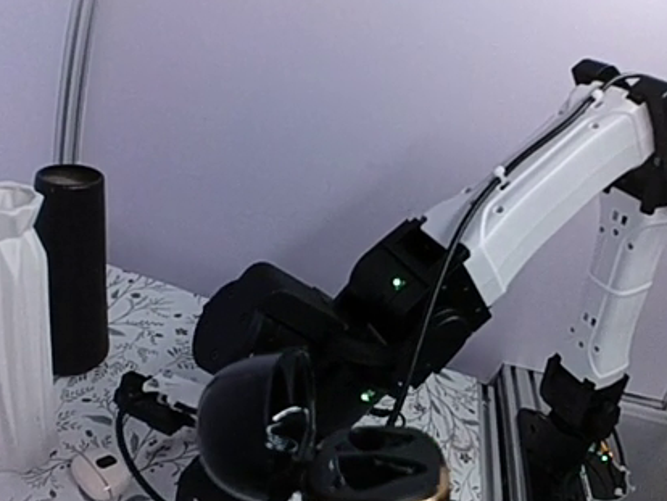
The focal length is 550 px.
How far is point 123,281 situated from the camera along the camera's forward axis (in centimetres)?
75.8

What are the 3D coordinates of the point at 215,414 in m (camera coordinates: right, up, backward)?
(-0.019, -0.026, -0.085)

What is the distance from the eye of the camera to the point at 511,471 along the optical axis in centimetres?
55.3

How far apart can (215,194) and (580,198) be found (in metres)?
0.552

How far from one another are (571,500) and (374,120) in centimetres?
51.5

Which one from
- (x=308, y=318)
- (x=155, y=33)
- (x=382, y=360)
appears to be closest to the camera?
(x=308, y=318)

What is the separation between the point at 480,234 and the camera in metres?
0.326

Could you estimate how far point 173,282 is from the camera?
84.4 cm

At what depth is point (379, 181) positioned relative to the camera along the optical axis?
72.0 centimetres

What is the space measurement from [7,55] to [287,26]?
15.02 inches

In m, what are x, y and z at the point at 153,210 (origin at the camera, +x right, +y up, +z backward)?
(-0.275, 0.061, -0.811)

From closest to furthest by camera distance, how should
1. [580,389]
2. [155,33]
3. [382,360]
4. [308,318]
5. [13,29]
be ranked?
1. [308,318]
2. [382,360]
3. [580,389]
4. [13,29]
5. [155,33]

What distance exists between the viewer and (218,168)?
2.511ft

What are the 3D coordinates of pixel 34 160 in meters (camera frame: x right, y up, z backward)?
(-0.454, 0.135, -0.743)

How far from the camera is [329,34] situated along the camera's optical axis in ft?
2.198

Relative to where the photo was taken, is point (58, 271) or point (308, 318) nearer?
point (308, 318)

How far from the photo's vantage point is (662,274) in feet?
2.203

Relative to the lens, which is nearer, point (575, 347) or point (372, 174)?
point (575, 347)

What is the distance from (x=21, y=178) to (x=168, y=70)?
0.270 meters

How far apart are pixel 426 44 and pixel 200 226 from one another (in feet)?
1.350

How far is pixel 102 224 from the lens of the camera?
52.2 cm

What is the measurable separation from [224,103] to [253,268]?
1.574 feet

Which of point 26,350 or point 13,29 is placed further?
point 13,29
